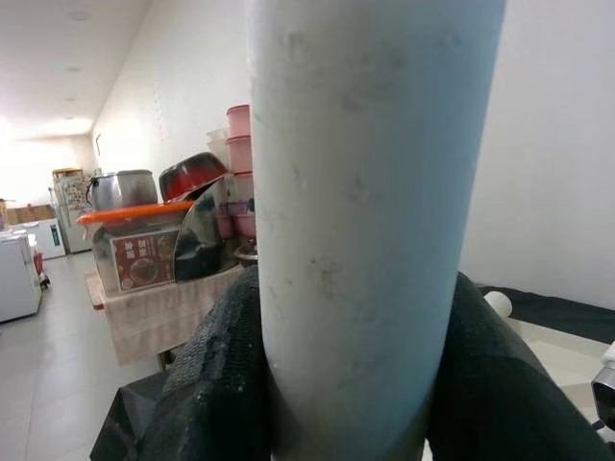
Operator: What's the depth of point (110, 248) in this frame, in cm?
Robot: ~119.5cm.
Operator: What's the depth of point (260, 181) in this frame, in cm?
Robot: ~5.8cm.
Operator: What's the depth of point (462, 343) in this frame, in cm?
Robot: ~6.3cm.
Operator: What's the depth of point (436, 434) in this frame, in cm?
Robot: ~6.6cm.
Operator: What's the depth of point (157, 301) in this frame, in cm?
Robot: ~122.5cm.
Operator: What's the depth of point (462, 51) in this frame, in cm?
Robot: ~4.9cm.
